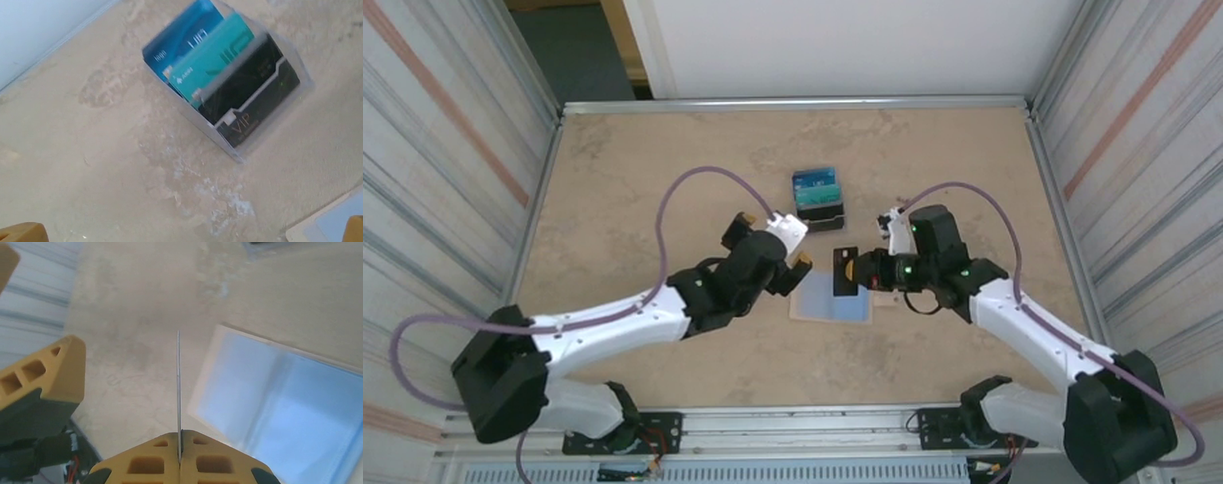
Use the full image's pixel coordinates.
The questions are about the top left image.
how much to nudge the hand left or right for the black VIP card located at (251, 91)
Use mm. 52 millimeters right.
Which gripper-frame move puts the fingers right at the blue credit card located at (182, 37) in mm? 10 millimeters left; 20 millimeters up; 226 millimeters forward.
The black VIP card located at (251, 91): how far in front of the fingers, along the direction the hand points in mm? 181 millimeters.
